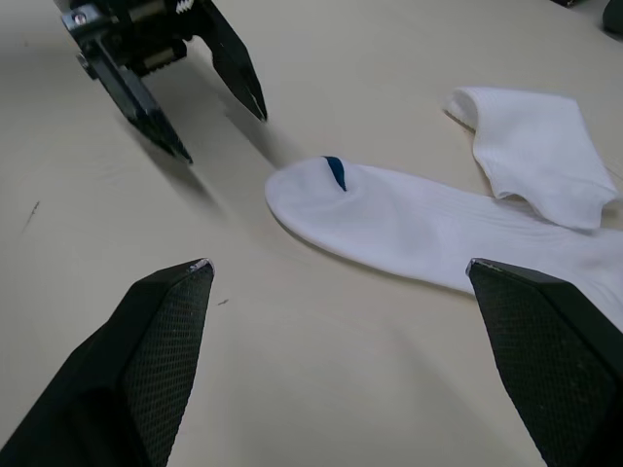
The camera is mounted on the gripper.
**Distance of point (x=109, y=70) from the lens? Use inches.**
Around 7.6 in.

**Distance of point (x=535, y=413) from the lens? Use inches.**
Around 2.9 in.

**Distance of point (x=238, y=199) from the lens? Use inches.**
Around 8.6 in.

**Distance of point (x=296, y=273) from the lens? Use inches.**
Around 7.7 in.

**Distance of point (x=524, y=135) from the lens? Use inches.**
Around 10.7 in.

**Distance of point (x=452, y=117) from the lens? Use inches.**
Around 11.5 in.

